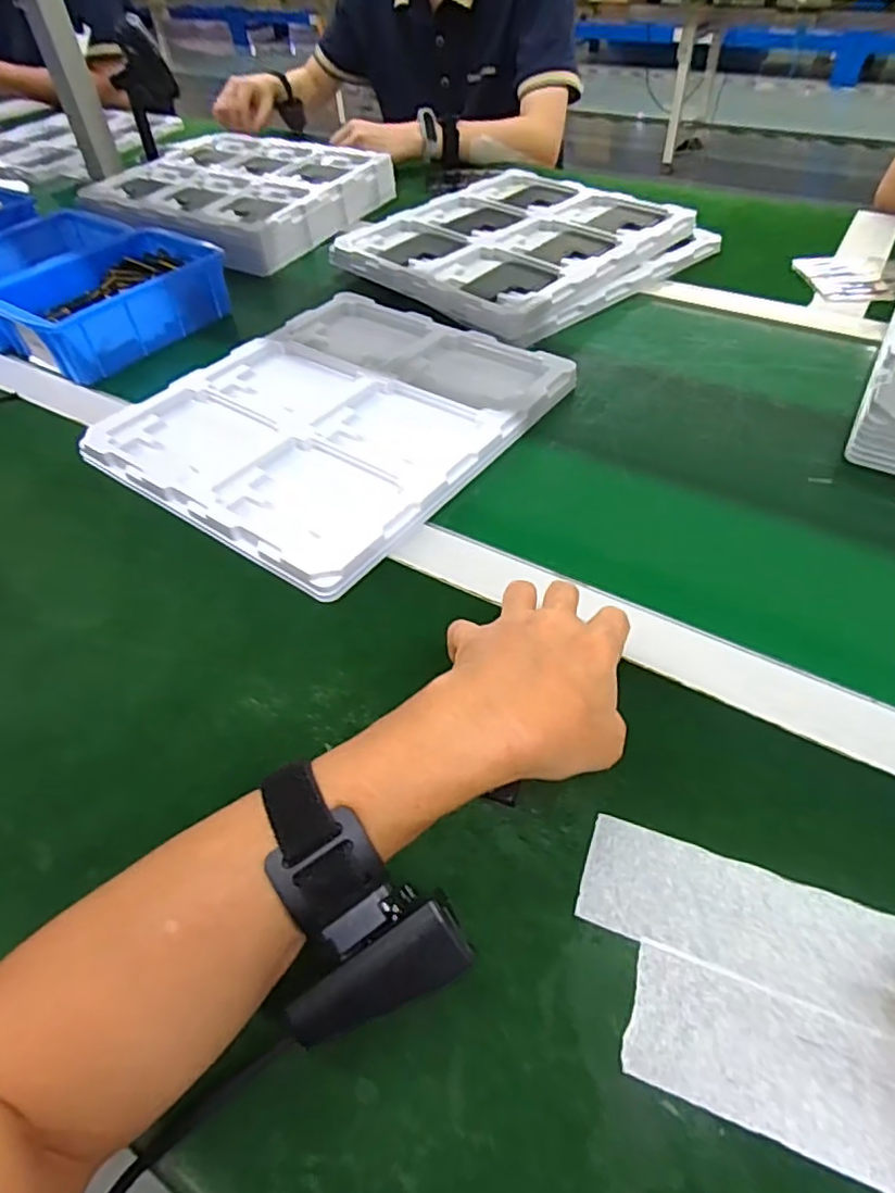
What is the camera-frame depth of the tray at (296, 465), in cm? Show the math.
Opposite edges: (79, 449), (575, 369)
Actual span across the view ≈ 41.9 cm
Span in pixels = sqrt((575 - 79)^2 + (449 - 369)^2) = 502 px
Focal length ≈ 650 px
Distance = focal length * actual span / span in pixels = 650 * 41.9 / 502 = 54.3 cm
